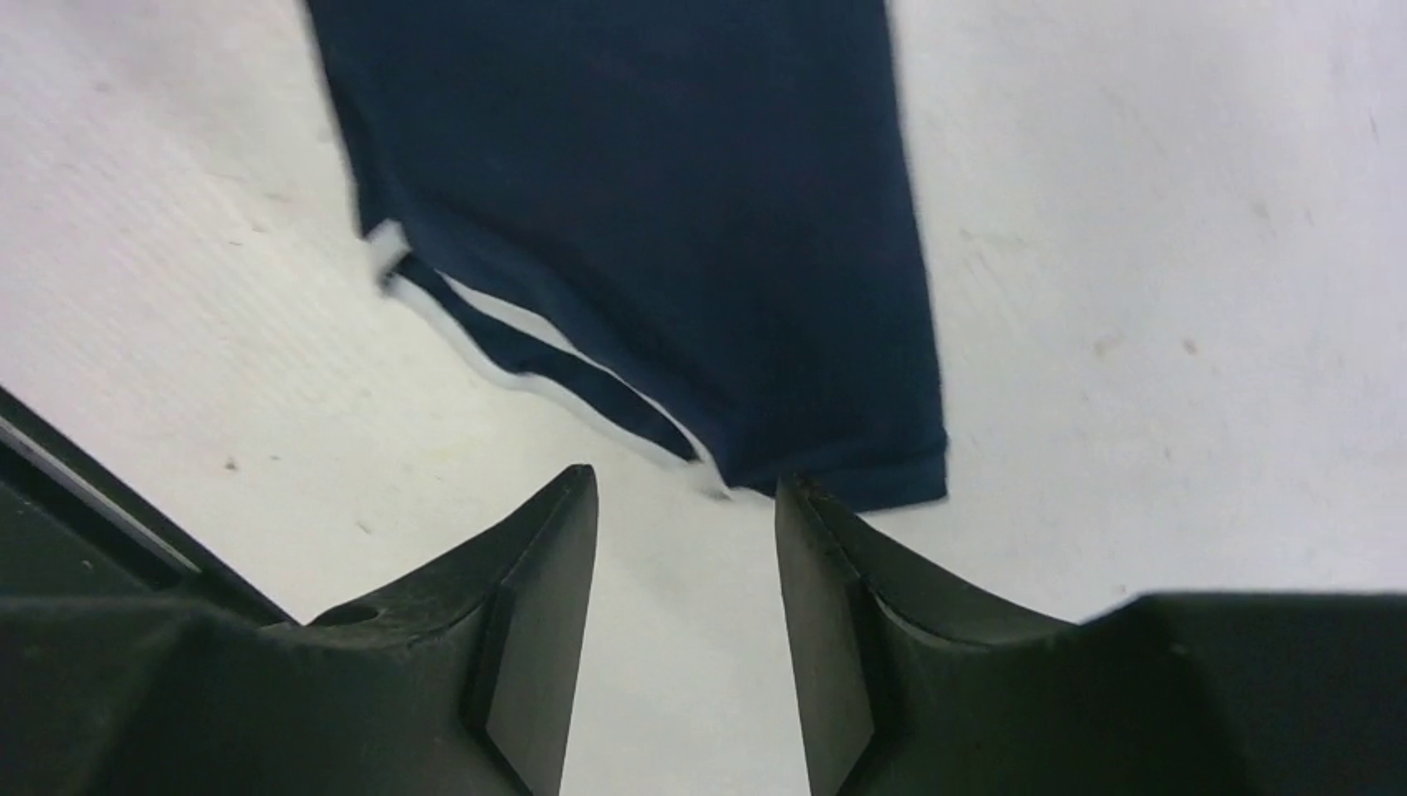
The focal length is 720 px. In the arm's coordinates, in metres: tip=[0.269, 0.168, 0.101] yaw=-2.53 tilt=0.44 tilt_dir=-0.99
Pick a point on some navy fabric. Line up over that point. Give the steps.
Navy fabric: pixel (628, 156)
Spot straight below the gripper: (683, 338)
Error right in the picture ≈ -0.015 m
Error up in the picture ≈ 0.056 m
Picture right, in the arm's axes = (cos(yaw), sin(yaw)) = (cos(-2.53), sin(-2.53)) = (-0.819, -0.574)
Picture up, in the arm's axes = (-sin(yaw), cos(yaw)) = (0.574, -0.819)
Move = error right × picture right + error up × picture up = -0.015 × (-0.819, -0.574) + 0.056 × (0.574, -0.819) = (0.044, -0.037) m
Target = tip + move = (0.269, 0.168) + (0.044, -0.037) = (0.313, 0.131) m
Distance to move = √(0.044² + (-0.037)²) = 0.057 m
Lined up to begin with (within 0.02 m)? 0.057 ≥ 0.02, so no
